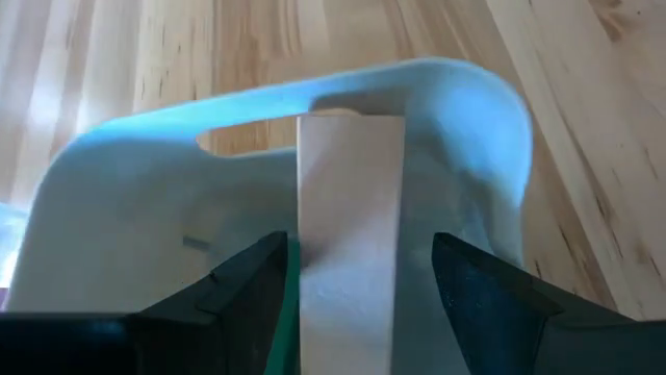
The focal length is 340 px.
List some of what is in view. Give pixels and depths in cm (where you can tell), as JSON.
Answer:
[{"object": "plain wood bar", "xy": [350, 240], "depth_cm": 9.9}, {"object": "white tray", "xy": [124, 198]}]

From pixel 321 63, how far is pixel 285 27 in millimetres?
38

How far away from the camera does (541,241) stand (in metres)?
0.140

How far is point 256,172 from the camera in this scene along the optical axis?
6.77 inches

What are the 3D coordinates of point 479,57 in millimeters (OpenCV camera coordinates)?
(75, -69, 175)

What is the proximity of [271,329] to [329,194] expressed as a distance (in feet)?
0.127

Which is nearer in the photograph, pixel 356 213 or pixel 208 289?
pixel 208 289

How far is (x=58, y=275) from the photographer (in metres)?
0.124

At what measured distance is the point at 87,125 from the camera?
0.698ft

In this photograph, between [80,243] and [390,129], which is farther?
[80,243]

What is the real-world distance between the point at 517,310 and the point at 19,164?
29.0cm

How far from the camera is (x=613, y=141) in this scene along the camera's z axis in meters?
0.146

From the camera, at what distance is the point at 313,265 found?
0.332 ft

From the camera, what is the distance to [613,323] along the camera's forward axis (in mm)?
50

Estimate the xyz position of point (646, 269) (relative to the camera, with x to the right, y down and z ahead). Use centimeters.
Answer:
(11.9, 3.0, 12.8)

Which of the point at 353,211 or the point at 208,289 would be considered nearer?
the point at 208,289

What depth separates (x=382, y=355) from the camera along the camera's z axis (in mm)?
105

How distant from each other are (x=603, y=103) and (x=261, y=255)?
166 millimetres
